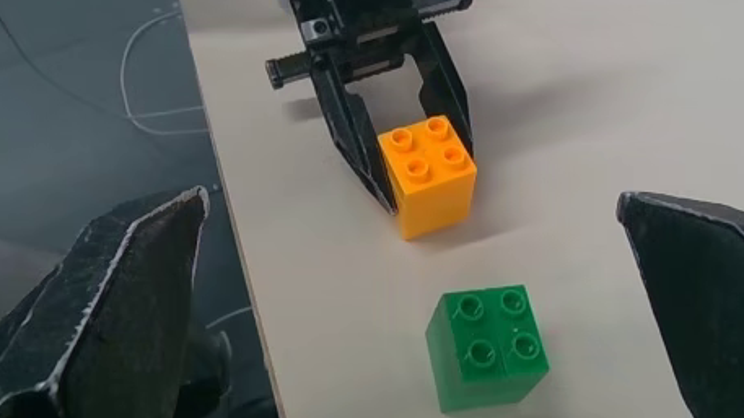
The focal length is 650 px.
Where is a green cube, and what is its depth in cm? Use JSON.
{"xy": [487, 348], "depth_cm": 21.5}
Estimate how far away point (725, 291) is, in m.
0.08
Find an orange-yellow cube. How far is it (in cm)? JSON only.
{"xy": [432, 171], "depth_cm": 25.1}
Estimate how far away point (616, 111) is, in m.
0.32
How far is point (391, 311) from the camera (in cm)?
25.3
